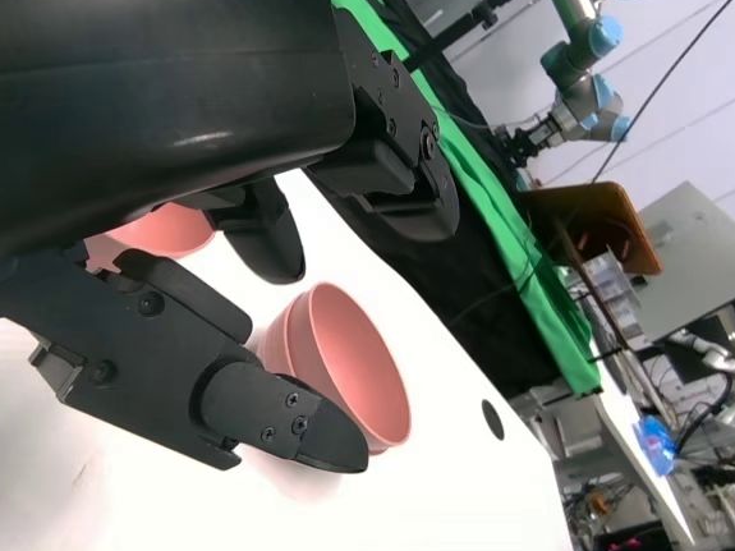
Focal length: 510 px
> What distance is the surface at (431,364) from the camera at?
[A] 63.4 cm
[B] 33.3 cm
A
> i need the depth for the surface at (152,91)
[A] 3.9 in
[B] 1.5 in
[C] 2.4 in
C
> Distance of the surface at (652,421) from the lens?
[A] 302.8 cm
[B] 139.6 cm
B
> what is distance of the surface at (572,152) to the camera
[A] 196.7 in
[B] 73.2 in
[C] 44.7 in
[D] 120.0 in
B
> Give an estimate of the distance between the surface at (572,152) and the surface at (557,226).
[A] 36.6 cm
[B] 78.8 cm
B
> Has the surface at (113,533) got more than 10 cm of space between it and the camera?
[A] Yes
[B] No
A
